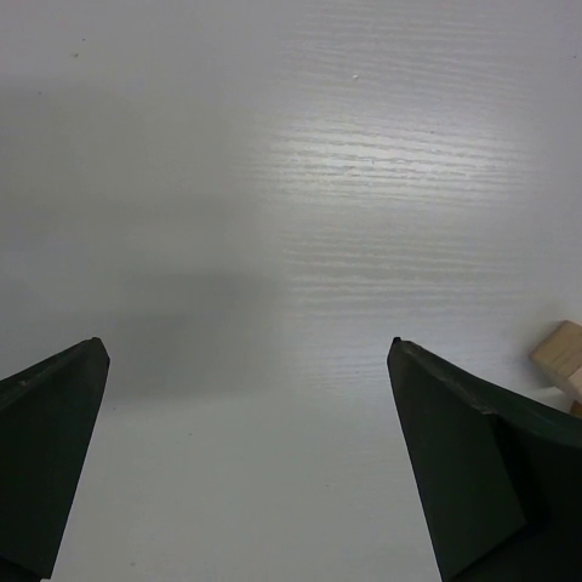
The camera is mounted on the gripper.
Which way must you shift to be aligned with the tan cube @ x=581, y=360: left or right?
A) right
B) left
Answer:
A
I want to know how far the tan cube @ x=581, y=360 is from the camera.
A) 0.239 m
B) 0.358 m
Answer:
A
